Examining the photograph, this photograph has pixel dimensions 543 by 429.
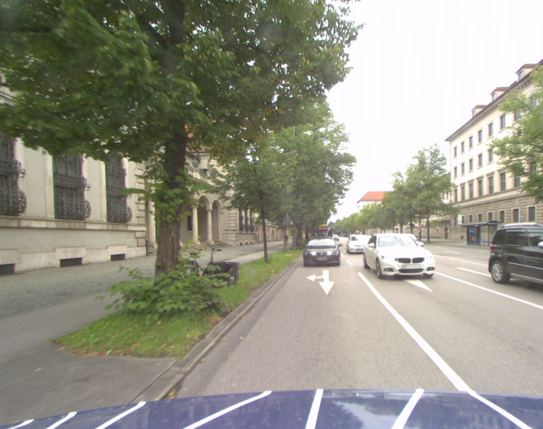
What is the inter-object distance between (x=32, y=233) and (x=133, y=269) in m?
3.77

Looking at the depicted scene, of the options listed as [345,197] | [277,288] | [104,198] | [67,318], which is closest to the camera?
[67,318]

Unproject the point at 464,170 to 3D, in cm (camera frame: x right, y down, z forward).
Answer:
(3544, -824, 4989)

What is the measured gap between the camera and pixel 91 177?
55.2 ft

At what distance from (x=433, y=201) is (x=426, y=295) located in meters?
37.2

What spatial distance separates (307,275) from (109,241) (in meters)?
11.8

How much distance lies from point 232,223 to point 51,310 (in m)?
33.3

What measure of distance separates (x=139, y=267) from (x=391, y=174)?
4958 centimetres

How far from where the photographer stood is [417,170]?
4401 cm

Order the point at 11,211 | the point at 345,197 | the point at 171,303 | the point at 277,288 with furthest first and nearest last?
the point at 345,197, the point at 11,211, the point at 277,288, the point at 171,303

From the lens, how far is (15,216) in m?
12.9

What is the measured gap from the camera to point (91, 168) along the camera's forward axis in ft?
15.9

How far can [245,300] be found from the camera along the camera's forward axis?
22.9 feet

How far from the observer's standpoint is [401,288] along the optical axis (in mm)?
8065

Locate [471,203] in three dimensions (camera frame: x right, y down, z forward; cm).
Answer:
(3468, -208, 4628)

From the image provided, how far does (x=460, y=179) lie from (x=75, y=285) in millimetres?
58552

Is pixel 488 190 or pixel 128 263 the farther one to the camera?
pixel 488 190

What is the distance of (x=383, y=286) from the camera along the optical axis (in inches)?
334

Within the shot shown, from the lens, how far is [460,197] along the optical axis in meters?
50.6

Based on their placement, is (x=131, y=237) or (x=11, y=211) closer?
(x=11, y=211)

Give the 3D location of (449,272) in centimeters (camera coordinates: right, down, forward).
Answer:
(713, 229, 1061)

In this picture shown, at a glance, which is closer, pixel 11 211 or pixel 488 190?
pixel 11 211

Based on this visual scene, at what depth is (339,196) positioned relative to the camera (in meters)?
26.8
